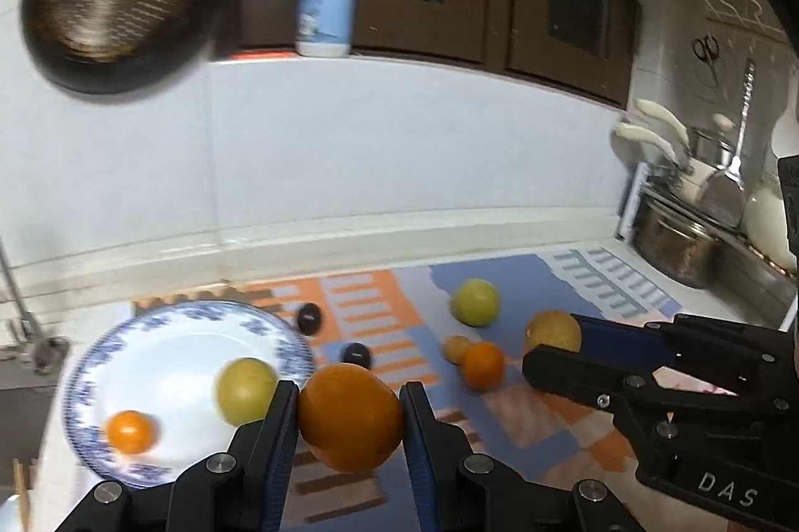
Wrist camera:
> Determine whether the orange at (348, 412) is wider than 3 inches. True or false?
False.
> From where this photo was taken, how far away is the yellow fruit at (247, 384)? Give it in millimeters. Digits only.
249
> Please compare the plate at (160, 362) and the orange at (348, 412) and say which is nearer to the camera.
orange
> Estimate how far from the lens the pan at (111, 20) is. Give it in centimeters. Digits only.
21.8
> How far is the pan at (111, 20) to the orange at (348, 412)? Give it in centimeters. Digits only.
35.3
